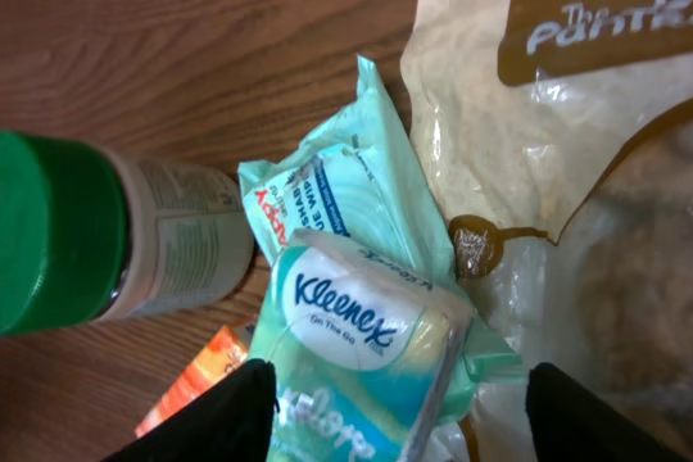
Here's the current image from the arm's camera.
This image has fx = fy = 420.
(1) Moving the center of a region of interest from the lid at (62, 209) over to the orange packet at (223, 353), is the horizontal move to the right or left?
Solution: right
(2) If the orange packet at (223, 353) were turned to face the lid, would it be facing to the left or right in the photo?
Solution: left
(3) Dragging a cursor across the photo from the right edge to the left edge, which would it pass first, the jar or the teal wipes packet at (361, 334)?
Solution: the teal wipes packet
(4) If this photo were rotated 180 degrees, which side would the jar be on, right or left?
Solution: right
